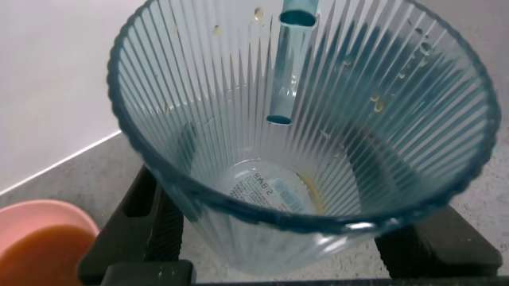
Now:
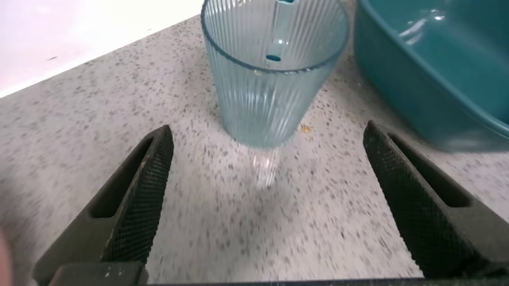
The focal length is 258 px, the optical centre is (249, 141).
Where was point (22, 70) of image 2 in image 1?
[99, 135]
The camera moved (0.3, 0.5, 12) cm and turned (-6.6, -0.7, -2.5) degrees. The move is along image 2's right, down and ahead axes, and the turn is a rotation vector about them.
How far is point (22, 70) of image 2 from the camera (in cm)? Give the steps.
In image 1: (99, 135)
Lens distortion: small
With the camera's turn undone = (99, 135) rotated by (6.6, 0.7, 2.5) degrees = (103, 99)
Parallax in x = 103 - 22 = 81 px
Pixels from centre = 103 - 249 = -146 px
Depth = (focal length * move right - pixels from centre * move ahead) / parallax = (258 * 0.3 - (-146) * 12) / 81 = (77.4 - (-1752)) / 81 = 1829.4 / 81 = 22.6 cm
